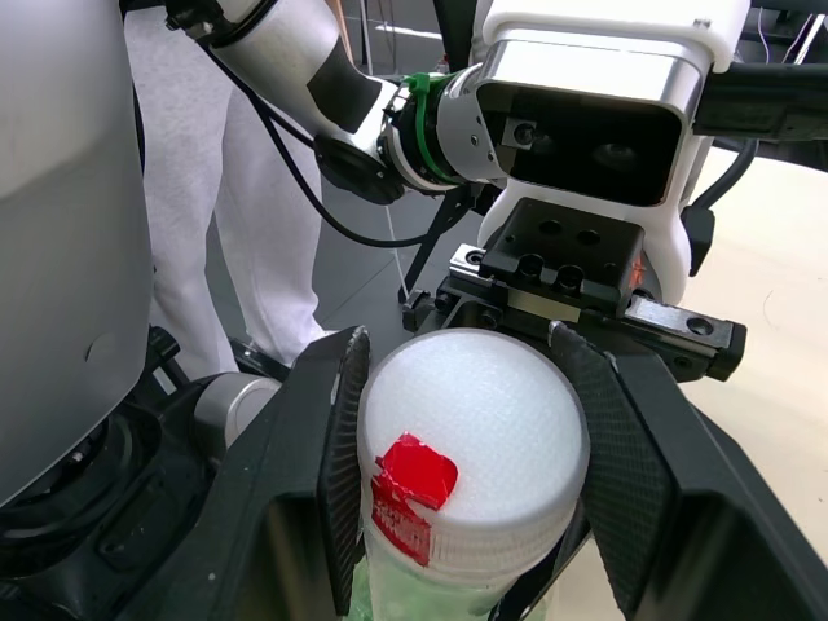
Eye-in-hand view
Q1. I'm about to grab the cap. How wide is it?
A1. I'd say 35 mm.

